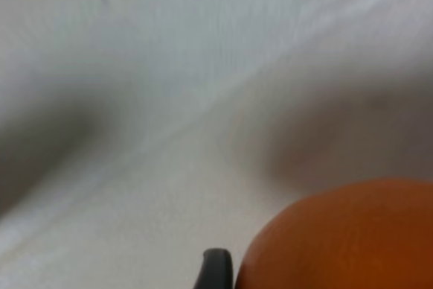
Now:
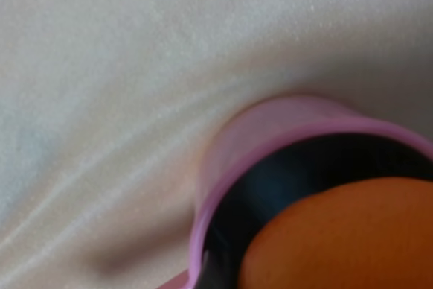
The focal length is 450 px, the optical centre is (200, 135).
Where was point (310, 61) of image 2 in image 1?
out of view
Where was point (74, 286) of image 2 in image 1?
out of view
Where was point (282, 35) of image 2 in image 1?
out of view
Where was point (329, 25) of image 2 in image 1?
out of view
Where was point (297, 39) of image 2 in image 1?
out of view
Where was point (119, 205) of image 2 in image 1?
out of view
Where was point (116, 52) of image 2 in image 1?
out of view
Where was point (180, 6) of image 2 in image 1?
out of view
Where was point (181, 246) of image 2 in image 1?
out of view
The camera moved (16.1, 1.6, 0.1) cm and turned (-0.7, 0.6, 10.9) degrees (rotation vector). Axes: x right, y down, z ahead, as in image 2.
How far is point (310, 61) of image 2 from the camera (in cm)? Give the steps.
In image 1: out of view, so can't triangulate
Estimated depth ≈ 18.7 cm
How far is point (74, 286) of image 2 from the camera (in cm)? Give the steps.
In image 1: out of view, so can't triangulate
Estimated depth ≈ 20.8 cm
